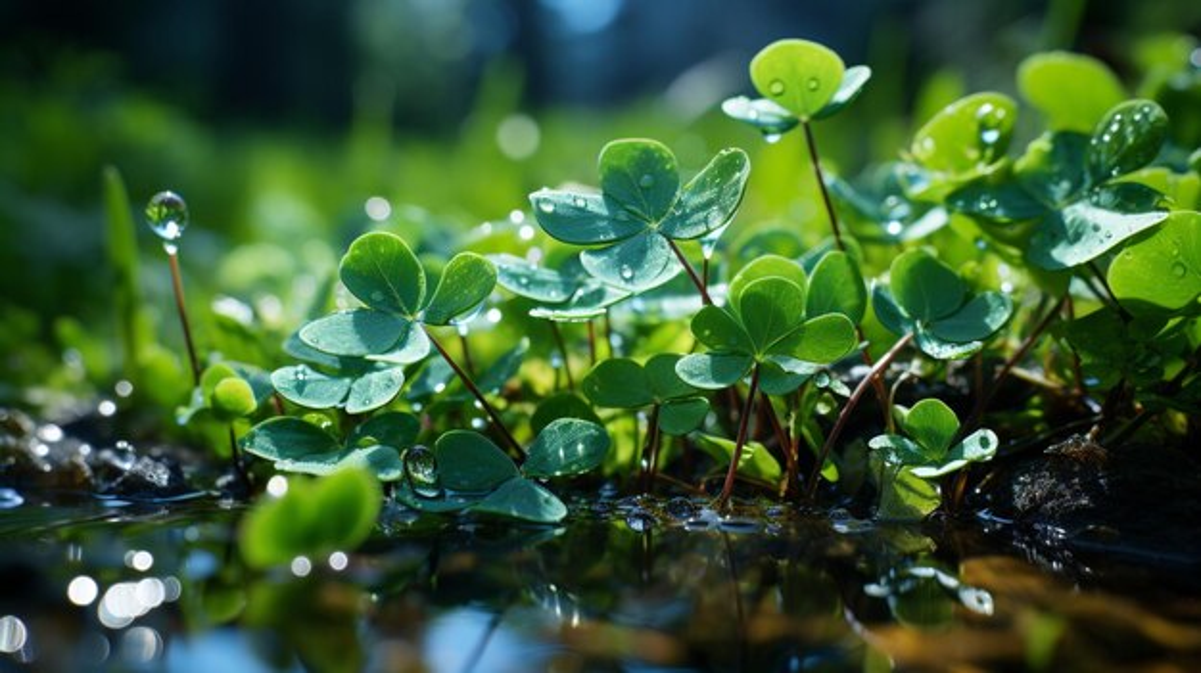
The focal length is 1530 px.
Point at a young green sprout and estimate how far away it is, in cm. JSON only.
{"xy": [171, 232], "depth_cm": 24.0}
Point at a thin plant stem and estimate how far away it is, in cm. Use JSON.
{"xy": [994, 390], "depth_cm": 22.7}
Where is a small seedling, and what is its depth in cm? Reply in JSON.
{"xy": [762, 340], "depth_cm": 21.0}
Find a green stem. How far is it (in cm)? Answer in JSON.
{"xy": [850, 409], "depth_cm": 21.8}
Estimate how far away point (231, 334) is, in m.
0.268
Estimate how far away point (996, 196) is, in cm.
23.4
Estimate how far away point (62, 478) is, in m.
0.264
